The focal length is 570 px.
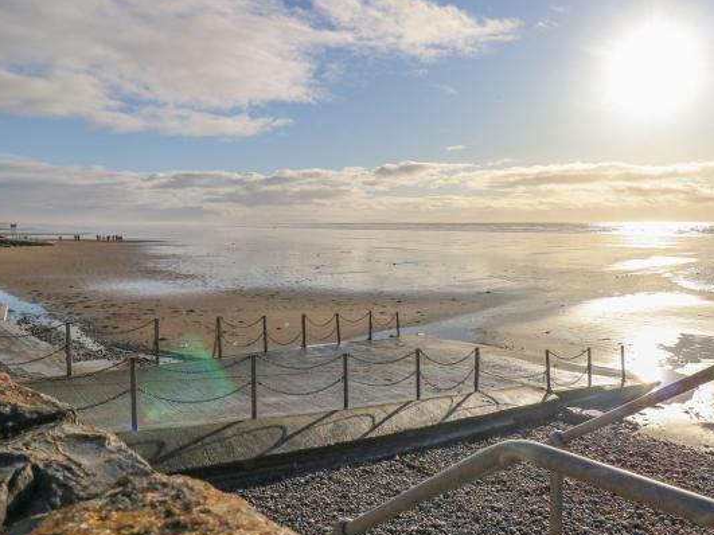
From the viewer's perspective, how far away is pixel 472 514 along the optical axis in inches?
265

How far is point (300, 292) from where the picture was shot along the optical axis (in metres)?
33.8

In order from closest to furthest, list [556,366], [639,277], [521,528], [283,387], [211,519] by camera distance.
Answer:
[211,519] → [521,528] → [283,387] → [556,366] → [639,277]

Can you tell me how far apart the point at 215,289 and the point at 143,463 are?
33.0 m

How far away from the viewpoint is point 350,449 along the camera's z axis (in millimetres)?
8639

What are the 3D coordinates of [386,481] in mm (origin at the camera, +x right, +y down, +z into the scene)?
(409, 2905, 7754)

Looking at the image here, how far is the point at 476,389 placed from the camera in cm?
1195

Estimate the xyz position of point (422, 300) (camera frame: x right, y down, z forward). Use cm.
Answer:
(356, 178, 3052)

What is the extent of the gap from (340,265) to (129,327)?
32.5 meters

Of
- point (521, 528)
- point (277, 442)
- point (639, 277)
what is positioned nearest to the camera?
point (521, 528)

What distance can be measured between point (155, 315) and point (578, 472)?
2535 centimetres

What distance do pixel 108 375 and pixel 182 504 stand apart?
1096 centimetres

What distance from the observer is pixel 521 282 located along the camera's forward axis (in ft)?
125

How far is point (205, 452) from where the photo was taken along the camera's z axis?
25.6 ft

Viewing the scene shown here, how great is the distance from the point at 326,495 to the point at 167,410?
411cm

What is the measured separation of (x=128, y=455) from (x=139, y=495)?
67cm

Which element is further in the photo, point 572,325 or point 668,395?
point 572,325

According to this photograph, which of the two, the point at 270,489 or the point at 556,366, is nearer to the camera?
the point at 270,489

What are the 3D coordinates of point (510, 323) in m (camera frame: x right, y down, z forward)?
(6.47, 2.37, 23.75)

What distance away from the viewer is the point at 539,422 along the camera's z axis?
10.4m

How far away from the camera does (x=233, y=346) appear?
60.7 ft

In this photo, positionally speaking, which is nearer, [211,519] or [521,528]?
[211,519]

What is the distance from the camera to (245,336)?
2029 cm
